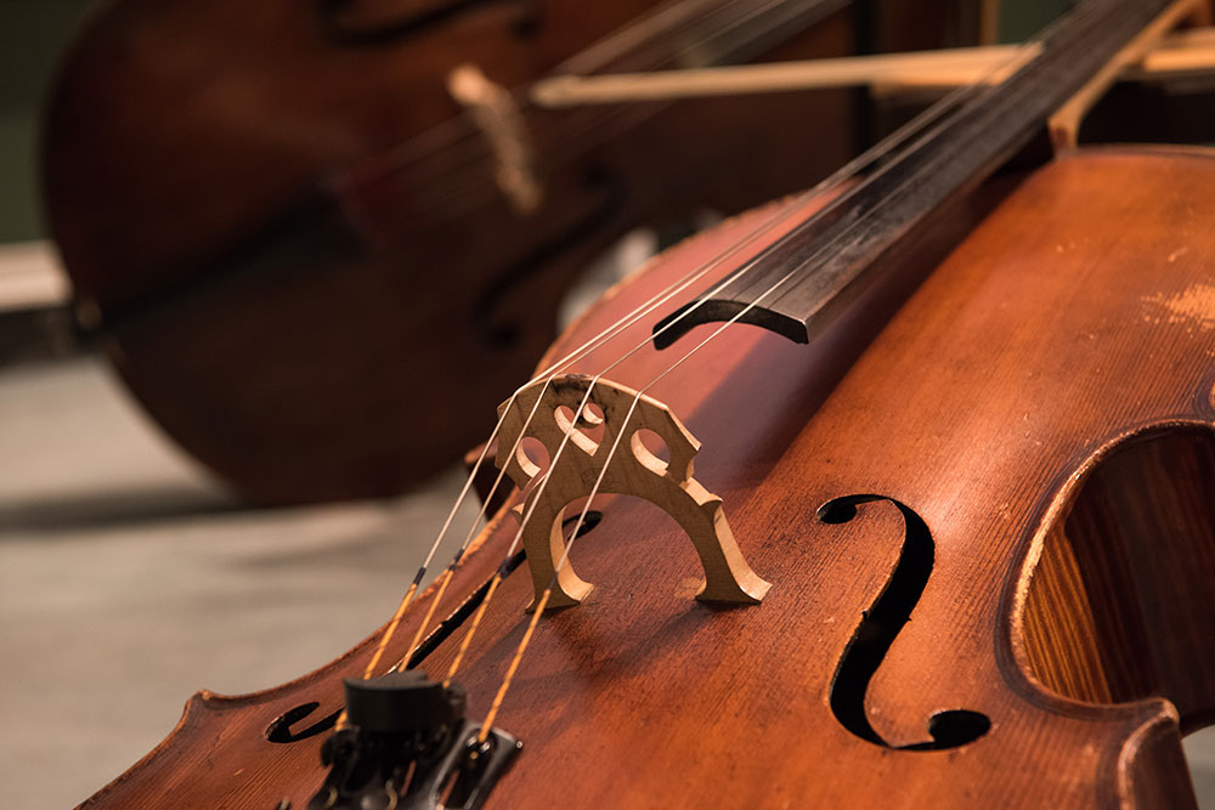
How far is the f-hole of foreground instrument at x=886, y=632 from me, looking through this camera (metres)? 0.641
